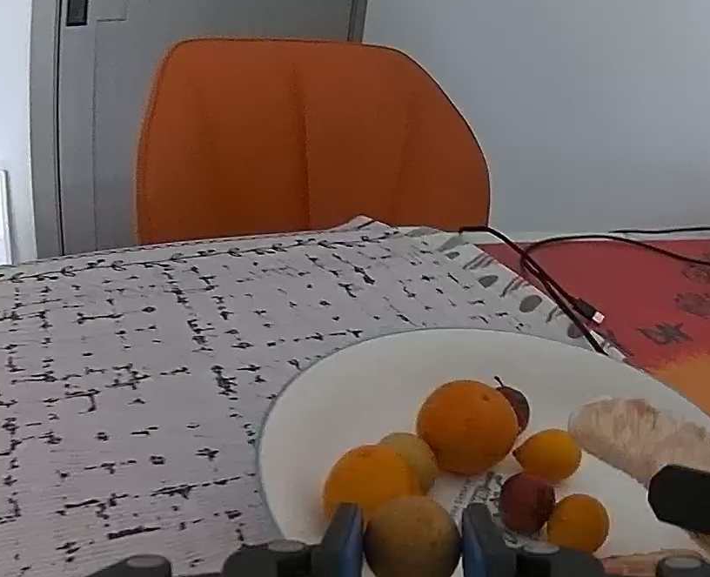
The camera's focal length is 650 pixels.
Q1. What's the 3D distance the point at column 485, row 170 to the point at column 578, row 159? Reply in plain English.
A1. Measured point to point, the point at column 485, row 170 and the point at column 578, row 159 are 0.317 meters apart.

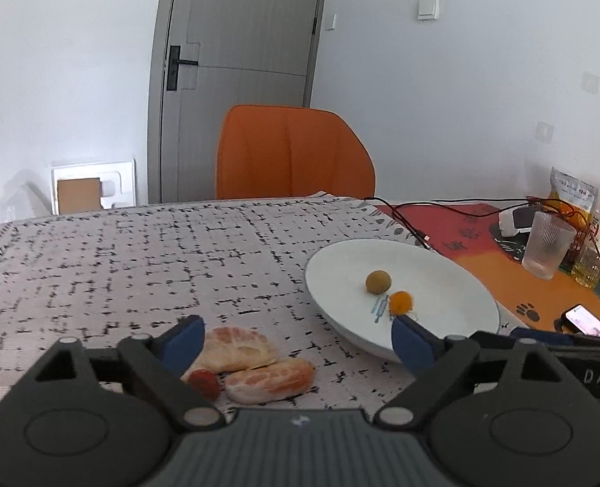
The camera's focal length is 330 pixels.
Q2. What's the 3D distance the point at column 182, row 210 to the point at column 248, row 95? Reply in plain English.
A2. Measured point to point, the point at column 182, row 210 and the point at column 248, row 95 are 1.334 meters apart.

